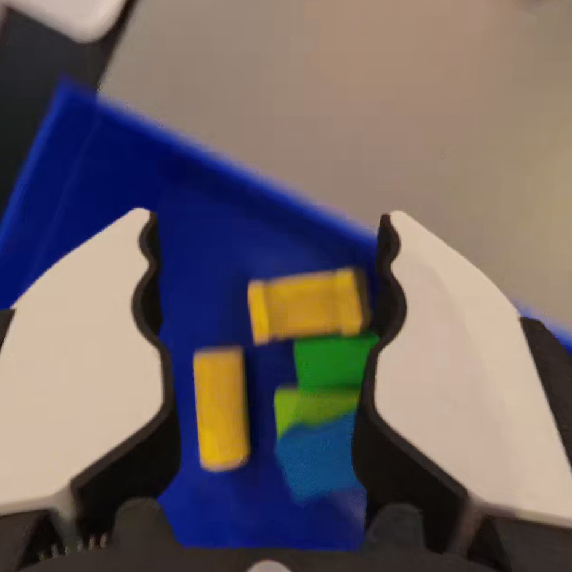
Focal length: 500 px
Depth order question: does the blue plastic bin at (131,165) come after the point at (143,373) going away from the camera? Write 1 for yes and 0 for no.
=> 1
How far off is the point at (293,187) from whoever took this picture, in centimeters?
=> The camera is 29.8 centimeters from the point at (293,187).
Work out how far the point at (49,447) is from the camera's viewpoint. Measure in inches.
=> It's 2.7 inches away.
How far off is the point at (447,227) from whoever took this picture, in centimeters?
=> Close to 27.0 centimeters.
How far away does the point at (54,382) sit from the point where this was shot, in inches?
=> Roughly 3.0 inches from the viewpoint.
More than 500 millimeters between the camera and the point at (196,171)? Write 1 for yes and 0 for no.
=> 0
